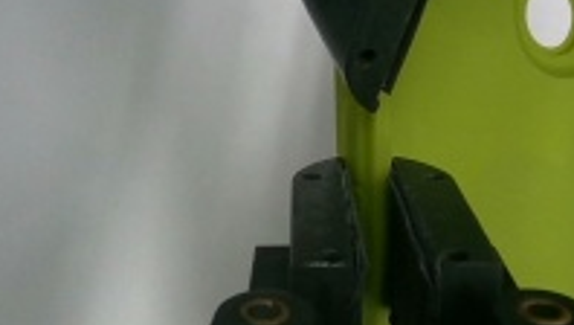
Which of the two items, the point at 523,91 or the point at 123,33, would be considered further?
the point at 123,33

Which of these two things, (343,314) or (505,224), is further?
(505,224)

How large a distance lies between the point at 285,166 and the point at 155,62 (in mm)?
47

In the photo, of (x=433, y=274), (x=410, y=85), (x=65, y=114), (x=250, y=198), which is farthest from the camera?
(x=250, y=198)

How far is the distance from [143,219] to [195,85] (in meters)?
0.039

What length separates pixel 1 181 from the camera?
0.482 feet

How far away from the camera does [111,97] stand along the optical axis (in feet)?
0.533

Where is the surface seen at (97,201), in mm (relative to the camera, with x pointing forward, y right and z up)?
(157, -46, -10)

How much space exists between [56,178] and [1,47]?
33mm

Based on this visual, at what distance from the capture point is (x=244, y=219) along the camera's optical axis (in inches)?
6.90

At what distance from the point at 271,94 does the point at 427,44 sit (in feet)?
0.255

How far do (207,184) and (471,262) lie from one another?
109 mm

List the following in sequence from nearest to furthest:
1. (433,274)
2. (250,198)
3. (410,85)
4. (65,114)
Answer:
(433,274), (410,85), (65,114), (250,198)

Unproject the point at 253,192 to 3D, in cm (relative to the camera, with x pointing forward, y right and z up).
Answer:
(17.8, -0.9, -0.9)

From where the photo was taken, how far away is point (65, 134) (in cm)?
15.5

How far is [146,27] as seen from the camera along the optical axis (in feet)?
0.557

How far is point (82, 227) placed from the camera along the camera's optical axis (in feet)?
0.505

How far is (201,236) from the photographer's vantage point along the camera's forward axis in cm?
16.8

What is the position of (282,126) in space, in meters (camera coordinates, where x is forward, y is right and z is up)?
(0.186, -0.001, 0.011)

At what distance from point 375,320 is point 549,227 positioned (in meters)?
0.054

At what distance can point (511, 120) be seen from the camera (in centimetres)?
12.3

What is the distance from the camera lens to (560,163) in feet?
0.421

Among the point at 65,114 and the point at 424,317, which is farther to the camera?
the point at 65,114
